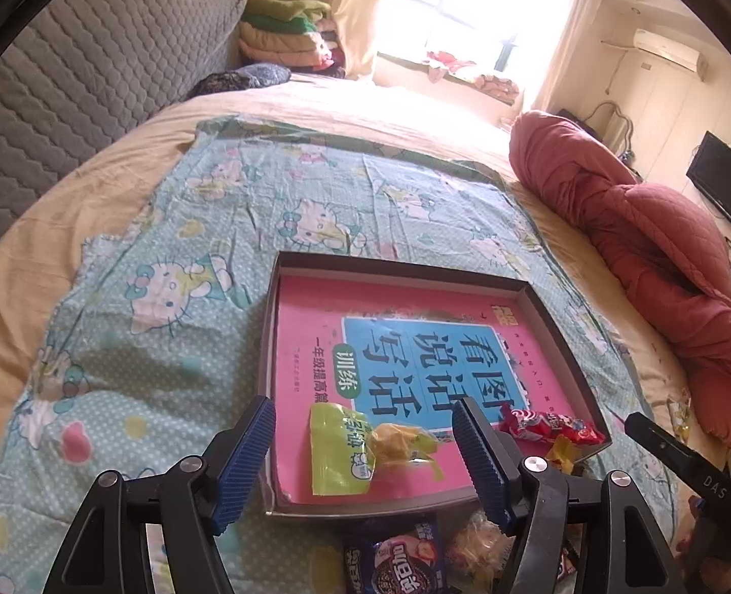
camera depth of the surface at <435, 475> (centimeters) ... 17
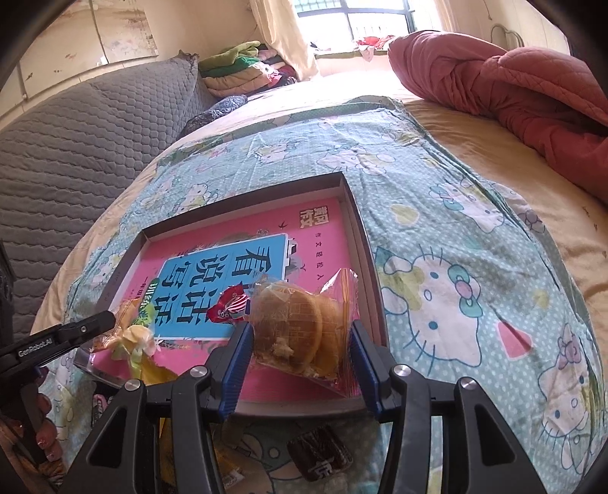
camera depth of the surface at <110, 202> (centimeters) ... 59
